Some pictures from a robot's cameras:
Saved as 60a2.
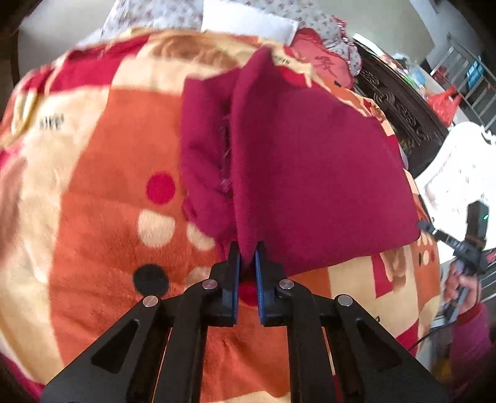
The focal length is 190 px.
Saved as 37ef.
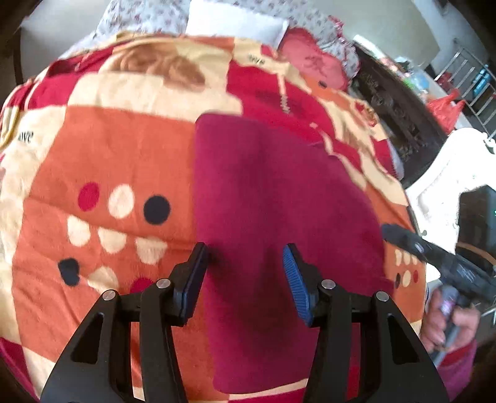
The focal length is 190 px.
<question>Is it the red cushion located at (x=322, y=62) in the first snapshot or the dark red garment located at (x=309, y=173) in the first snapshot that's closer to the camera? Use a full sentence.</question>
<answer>Of the red cushion located at (x=322, y=62) in the first snapshot and the dark red garment located at (x=309, y=173) in the first snapshot, nearest the camera position is the dark red garment.</answer>
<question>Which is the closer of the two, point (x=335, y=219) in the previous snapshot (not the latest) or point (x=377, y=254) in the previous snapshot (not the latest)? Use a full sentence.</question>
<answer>Comparing point (x=335, y=219) in the previous snapshot (not the latest) with point (x=377, y=254) in the previous snapshot (not the latest), the nearer to the camera is point (x=335, y=219) in the previous snapshot (not the latest).</answer>
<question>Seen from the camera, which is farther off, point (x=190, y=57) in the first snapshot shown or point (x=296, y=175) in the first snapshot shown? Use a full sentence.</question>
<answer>Between point (x=190, y=57) in the first snapshot shown and point (x=296, y=175) in the first snapshot shown, the one lying at greater depth is point (x=190, y=57) in the first snapshot shown.</answer>
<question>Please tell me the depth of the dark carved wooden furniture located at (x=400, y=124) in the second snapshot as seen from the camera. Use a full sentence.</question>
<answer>The depth of the dark carved wooden furniture located at (x=400, y=124) in the second snapshot is 761 mm.</answer>
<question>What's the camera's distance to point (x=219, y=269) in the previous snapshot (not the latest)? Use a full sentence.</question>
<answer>From the lens, point (x=219, y=269) in the previous snapshot (not the latest) is about 92 mm away.</answer>
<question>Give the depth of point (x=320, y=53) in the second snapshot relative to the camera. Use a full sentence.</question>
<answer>From the look of it, point (x=320, y=53) in the second snapshot is 651 mm from the camera.</answer>
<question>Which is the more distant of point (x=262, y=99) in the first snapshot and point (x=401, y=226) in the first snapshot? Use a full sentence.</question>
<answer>In terms of distance to the camera, between point (x=262, y=99) in the first snapshot and point (x=401, y=226) in the first snapshot the larger belongs to point (x=401, y=226) in the first snapshot.</answer>
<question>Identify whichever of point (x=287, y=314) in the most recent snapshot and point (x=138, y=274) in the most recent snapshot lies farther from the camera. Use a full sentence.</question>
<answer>Looking at point (x=287, y=314) in the most recent snapshot and point (x=138, y=274) in the most recent snapshot, the one further back is point (x=138, y=274) in the most recent snapshot.</answer>
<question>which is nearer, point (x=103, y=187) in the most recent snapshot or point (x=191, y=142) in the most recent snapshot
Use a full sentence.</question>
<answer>For point (x=103, y=187) in the most recent snapshot versus point (x=191, y=142) in the most recent snapshot, closer to the camera is point (x=103, y=187) in the most recent snapshot.</answer>
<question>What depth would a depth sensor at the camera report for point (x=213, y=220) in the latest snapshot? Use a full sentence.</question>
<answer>The distance between the lens and point (x=213, y=220) in the latest snapshot is 141 mm.</answer>
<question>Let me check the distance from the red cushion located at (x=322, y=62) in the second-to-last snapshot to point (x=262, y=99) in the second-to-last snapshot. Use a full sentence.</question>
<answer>The red cushion located at (x=322, y=62) in the second-to-last snapshot and point (x=262, y=99) in the second-to-last snapshot are 794 mm apart.</answer>
